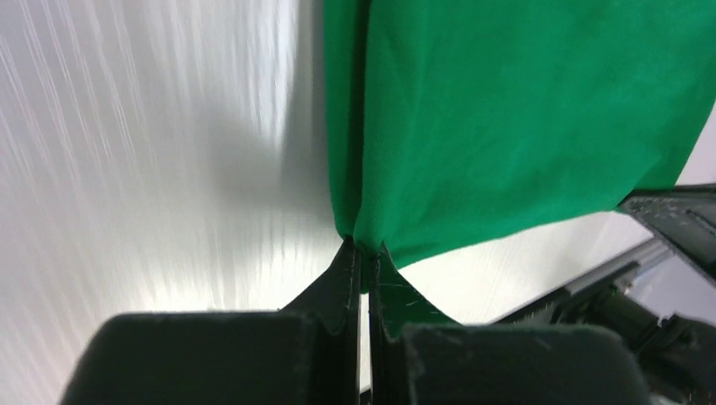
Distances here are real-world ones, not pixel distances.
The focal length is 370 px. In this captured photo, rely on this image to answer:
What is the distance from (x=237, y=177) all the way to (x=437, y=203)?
0.313ft

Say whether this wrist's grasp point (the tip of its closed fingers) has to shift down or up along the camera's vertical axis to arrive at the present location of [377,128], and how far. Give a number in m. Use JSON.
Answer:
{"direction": "up", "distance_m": 0.046}

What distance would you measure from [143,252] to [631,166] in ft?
0.91

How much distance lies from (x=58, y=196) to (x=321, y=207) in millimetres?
84

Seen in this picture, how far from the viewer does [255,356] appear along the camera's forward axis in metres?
0.03

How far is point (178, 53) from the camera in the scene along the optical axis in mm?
96

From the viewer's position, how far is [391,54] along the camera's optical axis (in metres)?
0.12

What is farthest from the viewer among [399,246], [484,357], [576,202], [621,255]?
[621,255]

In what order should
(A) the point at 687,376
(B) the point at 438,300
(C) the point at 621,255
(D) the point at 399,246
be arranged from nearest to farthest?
(D) the point at 399,246 < (B) the point at 438,300 < (A) the point at 687,376 < (C) the point at 621,255

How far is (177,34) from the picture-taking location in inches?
3.69

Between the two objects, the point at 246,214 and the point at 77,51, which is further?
the point at 246,214

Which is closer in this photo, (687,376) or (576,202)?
(576,202)

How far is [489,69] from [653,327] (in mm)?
432

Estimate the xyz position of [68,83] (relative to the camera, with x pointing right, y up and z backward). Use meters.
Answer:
(-0.071, 0.029, -0.087)

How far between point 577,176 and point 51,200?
248mm

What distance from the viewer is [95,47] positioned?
0.284ft

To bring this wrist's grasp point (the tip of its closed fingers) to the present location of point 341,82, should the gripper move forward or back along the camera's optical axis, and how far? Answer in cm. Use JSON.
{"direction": "back", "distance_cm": 2.7}

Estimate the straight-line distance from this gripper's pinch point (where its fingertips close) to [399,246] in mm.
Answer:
35

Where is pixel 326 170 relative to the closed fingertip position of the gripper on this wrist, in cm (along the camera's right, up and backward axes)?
(-1.5, 3.2, 0.7)

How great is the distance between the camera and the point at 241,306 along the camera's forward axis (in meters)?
0.16

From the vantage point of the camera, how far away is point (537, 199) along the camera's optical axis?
21.2 cm

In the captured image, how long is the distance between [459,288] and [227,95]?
209 mm

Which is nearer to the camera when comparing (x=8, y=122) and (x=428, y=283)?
(x=8, y=122)

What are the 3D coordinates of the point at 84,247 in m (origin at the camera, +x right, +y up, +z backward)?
(-0.084, -0.014, -0.108)

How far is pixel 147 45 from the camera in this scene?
92mm

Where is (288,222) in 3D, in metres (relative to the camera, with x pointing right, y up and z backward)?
(-0.030, -0.008, -0.146)

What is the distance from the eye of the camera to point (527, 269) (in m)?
0.31
